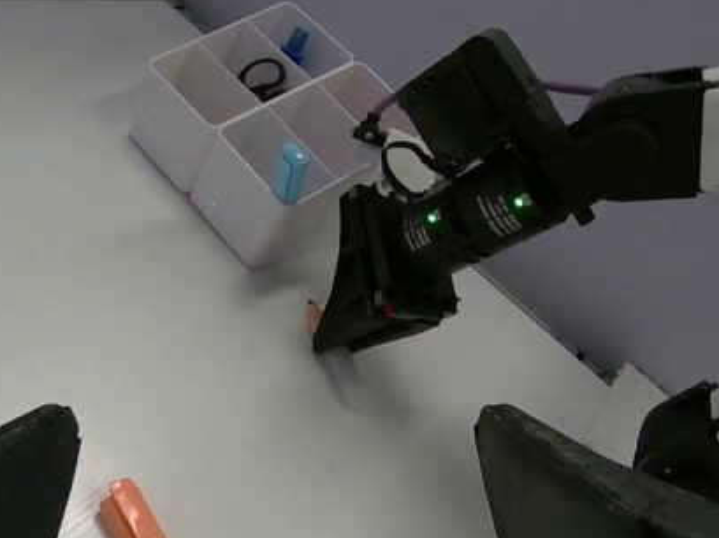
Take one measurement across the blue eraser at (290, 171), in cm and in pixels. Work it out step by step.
Real size ≈ 4.3 cm
Opposite edges: (282, 201), (297, 147)
Apparent size = √((297 - 282)² + (201 - 147)²) = 56 px
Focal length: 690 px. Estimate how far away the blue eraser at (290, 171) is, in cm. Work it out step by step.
Distance = focal length · real size / apparent size = 690 · 4.3 / 56 = 53.0 cm
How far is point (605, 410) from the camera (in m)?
0.670
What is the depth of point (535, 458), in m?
0.116
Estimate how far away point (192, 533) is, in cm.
38.6
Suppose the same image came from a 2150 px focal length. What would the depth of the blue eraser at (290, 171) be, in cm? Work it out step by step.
Distance = focal length · real size / apparent size = 2150 · 4.3 / 56 = 165.1 cm
